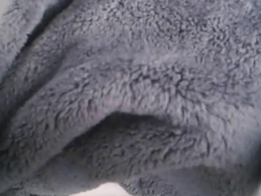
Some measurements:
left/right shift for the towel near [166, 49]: Right 12 mm
